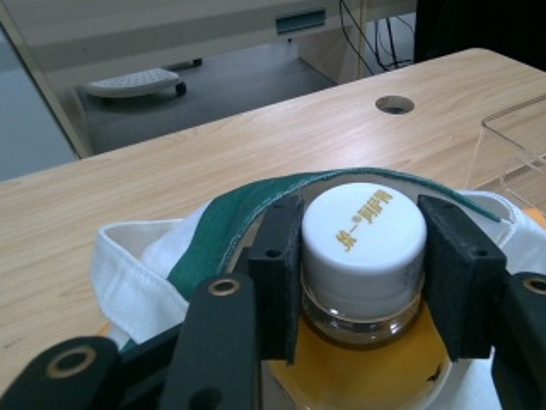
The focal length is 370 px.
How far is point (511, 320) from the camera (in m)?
0.063
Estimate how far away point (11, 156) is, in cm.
118.9
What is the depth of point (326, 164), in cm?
38.7
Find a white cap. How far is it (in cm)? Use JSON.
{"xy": [364, 224], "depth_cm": 8.3}
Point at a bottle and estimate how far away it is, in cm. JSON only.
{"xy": [371, 357], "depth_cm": 8.3}
